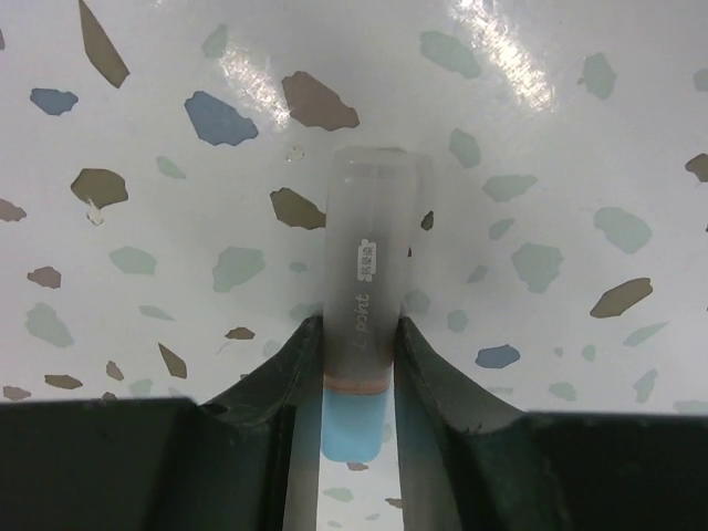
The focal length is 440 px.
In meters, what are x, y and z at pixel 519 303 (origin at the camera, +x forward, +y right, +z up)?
(0.146, 0.053, -0.011)

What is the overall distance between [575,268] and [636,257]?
19 millimetres

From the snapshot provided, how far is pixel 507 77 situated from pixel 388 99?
0.030 meters

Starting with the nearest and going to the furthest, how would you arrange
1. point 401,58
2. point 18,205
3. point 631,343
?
point 401,58, point 18,205, point 631,343

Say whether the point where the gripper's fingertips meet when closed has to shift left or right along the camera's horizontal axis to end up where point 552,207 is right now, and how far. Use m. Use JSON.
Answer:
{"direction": "right", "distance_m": 0.057}

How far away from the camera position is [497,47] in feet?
0.337

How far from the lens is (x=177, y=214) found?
0.128 m

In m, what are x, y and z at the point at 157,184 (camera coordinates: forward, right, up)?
(0.123, -0.058, 0.025)

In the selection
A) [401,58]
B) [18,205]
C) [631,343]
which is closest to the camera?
[401,58]

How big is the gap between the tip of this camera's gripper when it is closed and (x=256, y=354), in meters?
0.041

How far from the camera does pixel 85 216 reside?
0.128 meters

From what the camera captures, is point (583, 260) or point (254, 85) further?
point (583, 260)

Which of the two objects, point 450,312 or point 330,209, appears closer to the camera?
point 330,209

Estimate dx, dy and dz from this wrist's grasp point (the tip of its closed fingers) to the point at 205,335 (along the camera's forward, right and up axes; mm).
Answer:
(5, -55, -5)

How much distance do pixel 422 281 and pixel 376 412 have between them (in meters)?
0.049

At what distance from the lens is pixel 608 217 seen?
5.03 inches

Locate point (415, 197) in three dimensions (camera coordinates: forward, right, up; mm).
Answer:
(125, 15, 21)

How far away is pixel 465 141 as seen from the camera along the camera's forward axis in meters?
0.115

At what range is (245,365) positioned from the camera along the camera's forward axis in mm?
163

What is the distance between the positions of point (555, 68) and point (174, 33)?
92 millimetres

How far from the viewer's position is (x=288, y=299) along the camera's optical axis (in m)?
0.145

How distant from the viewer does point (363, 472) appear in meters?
0.202

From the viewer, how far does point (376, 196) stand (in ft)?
0.366

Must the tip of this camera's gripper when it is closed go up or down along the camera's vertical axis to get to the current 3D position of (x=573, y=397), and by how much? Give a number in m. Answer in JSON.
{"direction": "down", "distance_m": 0.032}

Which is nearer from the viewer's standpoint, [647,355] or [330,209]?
[330,209]

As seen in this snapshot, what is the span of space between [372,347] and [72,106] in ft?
0.344
